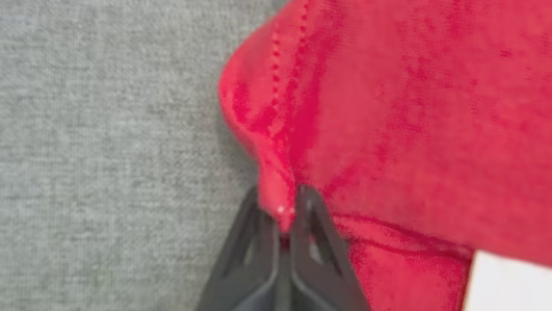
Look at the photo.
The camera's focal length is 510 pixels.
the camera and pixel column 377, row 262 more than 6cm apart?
yes

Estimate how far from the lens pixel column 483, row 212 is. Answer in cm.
9.0cm

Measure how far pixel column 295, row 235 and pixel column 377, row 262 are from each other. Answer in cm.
1.9cm

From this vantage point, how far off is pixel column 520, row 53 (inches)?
3.5in

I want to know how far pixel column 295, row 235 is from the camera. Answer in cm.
8.7cm

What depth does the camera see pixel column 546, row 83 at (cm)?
8.8cm

